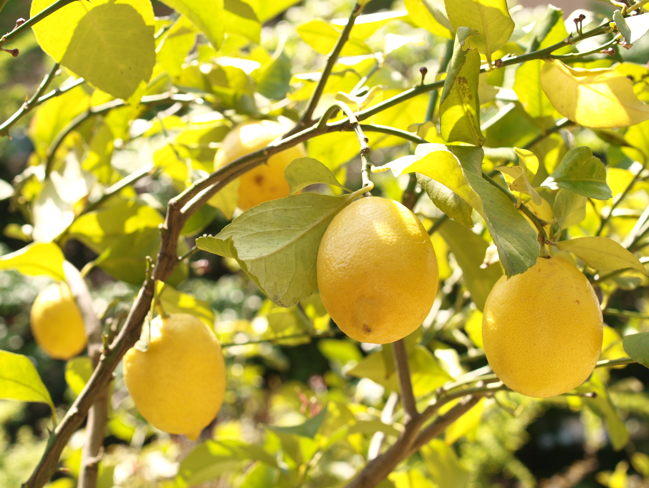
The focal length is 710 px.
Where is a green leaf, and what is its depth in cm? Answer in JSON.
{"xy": [280, 242], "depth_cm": 34.9}
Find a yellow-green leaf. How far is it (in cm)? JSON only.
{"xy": [461, 93], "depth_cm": 36.1}
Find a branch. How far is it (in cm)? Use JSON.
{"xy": [328, 68], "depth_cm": 45.0}
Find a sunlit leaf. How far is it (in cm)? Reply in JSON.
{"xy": [308, 174], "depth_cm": 36.6}
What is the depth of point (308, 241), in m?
0.364
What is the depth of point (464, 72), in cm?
35.7
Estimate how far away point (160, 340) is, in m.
0.445
